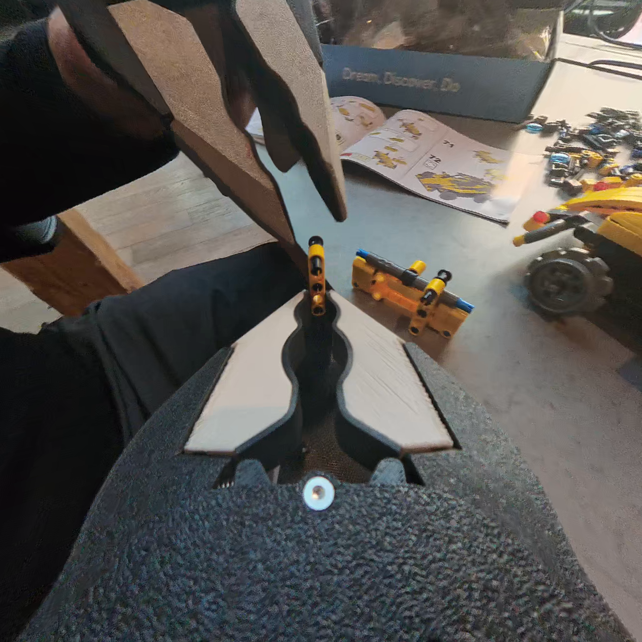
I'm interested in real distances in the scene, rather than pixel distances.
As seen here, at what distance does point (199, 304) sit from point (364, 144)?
0.250 meters

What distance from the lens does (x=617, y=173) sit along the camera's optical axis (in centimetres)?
24.3

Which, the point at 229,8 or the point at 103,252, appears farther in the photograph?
the point at 103,252

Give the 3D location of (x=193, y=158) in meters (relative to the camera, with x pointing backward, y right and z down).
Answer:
(-0.112, -0.053, -0.068)

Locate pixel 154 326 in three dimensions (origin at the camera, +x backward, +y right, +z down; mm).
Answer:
(-292, -181, 6)

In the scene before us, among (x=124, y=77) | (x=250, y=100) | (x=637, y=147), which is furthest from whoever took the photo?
(x=637, y=147)

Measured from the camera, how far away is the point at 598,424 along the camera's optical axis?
13.0cm

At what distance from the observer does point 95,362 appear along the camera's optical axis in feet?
0.868

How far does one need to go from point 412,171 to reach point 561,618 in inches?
11.56

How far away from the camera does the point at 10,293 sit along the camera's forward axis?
1.160 metres

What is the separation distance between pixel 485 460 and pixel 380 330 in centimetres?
5.3

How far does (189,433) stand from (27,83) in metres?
0.269

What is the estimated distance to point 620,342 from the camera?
0.154 m

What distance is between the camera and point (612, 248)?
0.147 meters

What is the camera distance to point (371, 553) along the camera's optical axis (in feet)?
0.145

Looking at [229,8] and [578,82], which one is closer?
[229,8]

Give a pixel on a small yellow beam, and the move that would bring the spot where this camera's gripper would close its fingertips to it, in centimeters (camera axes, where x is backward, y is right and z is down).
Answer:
(317, 278), offset (2.7, -0.1, -0.6)

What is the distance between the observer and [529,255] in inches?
7.74
